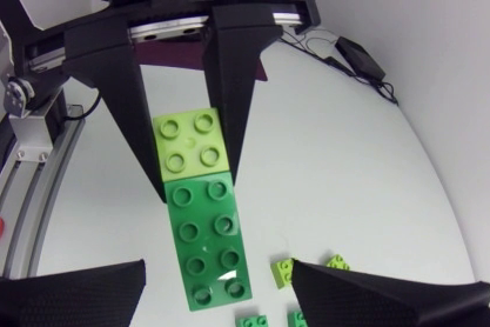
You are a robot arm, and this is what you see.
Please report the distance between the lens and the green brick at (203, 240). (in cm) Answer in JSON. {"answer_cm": 12.0}
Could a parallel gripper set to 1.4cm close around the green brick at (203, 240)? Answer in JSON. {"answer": false}
